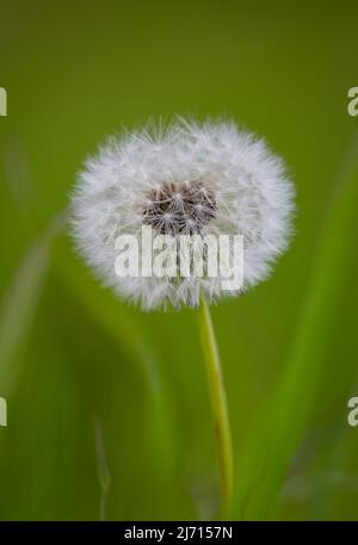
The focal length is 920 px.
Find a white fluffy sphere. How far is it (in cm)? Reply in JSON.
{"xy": [187, 174], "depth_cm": 18.4}
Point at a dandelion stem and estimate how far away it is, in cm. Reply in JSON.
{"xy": [217, 407], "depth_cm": 18.6}
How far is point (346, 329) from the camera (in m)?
0.212
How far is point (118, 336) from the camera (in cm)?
20.5
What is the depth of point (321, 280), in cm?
19.0
